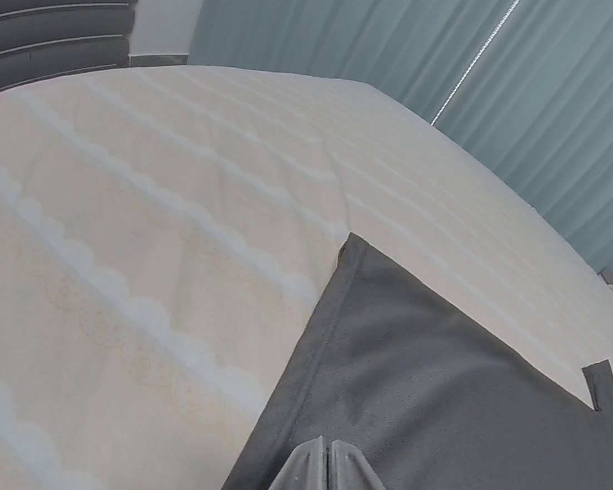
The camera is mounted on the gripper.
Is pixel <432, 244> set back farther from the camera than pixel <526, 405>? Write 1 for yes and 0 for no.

1

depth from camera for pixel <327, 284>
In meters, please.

Somewhere near 0.191 meters.

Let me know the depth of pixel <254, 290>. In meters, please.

Close to 0.169 meters.

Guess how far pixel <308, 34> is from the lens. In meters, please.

1.524 meters or so.

